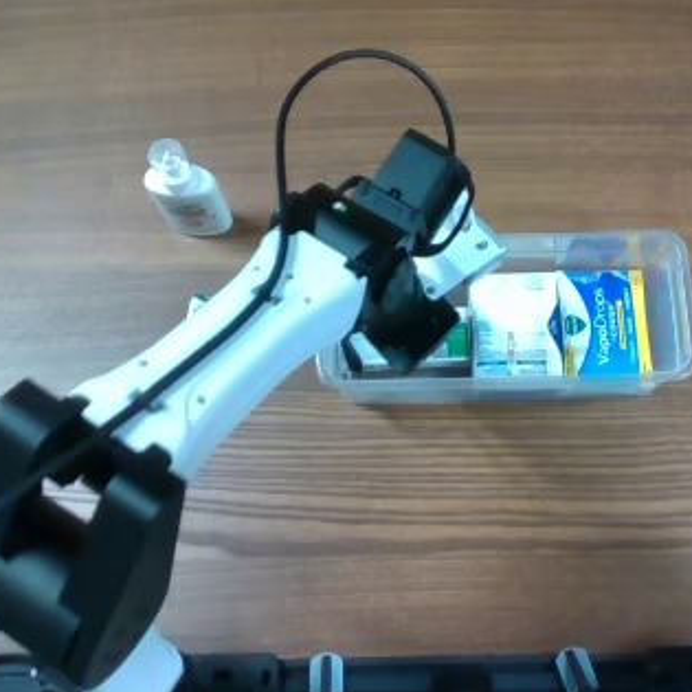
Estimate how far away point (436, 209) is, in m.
0.67
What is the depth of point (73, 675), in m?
0.45
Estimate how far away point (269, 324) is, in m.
0.52
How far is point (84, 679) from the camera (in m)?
0.45
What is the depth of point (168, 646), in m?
0.66
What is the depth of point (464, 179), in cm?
68.2
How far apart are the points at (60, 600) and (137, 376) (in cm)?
10.6
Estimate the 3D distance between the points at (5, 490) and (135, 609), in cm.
7.9
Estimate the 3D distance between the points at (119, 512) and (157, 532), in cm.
1.8
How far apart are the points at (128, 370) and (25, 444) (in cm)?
6.1
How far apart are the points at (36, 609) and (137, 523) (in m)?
0.07
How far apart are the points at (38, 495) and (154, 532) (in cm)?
9.8
